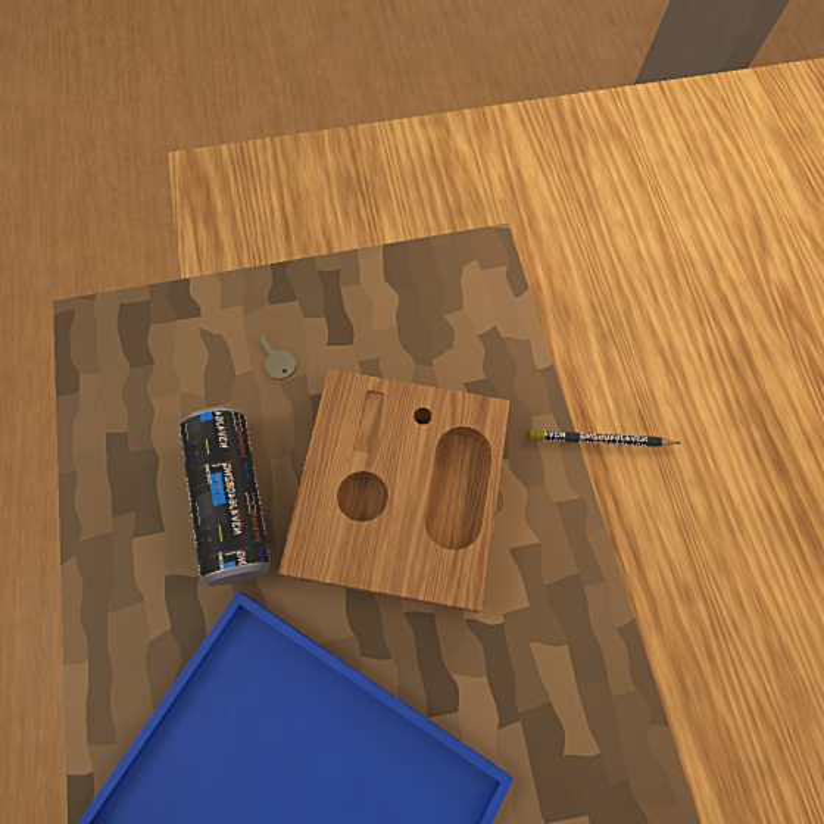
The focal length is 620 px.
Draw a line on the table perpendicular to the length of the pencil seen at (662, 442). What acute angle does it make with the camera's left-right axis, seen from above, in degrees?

89

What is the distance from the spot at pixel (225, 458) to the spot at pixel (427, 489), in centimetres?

16.0

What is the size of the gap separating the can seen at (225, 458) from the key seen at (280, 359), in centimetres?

5.0

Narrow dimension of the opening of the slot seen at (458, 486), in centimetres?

4.6

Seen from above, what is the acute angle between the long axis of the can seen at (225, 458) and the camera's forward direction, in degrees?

18

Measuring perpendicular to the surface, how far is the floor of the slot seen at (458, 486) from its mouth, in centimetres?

2.4

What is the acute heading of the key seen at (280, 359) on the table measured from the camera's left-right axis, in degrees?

56

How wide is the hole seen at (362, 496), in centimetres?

4.1

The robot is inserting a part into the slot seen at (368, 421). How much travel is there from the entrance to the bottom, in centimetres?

0.4

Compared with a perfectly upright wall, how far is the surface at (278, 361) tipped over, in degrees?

90

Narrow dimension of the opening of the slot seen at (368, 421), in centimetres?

1.5

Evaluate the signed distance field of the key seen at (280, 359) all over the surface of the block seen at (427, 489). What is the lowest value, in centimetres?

3.6

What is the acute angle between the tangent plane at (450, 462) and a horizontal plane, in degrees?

0

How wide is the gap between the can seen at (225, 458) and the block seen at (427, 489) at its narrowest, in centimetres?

0.8

